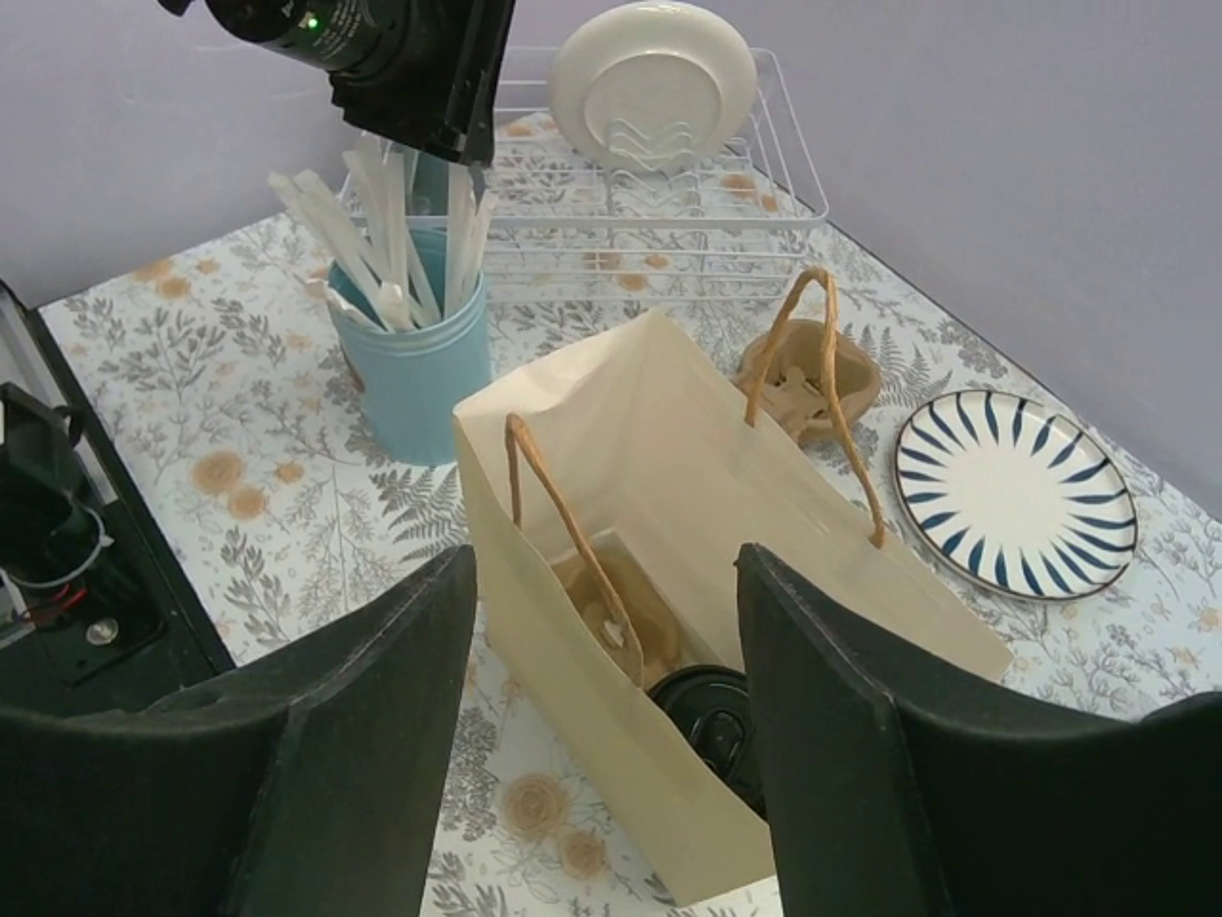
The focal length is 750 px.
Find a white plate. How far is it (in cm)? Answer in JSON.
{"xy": [655, 81], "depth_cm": 69.8}
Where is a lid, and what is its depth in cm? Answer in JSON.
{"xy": [701, 698], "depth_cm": 41.3}
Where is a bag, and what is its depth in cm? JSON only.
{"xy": [646, 459], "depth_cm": 42.5}
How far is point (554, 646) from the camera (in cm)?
33.4
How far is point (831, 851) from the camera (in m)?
0.086
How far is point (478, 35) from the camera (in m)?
0.368
